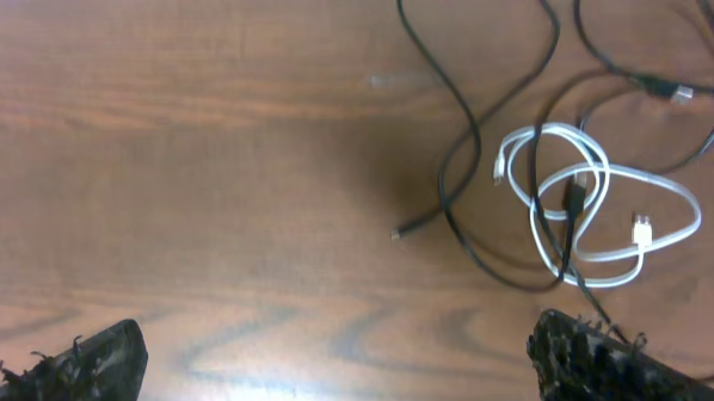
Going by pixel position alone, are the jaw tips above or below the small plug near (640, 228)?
Below.

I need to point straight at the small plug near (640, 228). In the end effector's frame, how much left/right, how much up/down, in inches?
11.1 in to the right, 3.4 in down.

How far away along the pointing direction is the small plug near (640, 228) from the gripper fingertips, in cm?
24.1 cm.

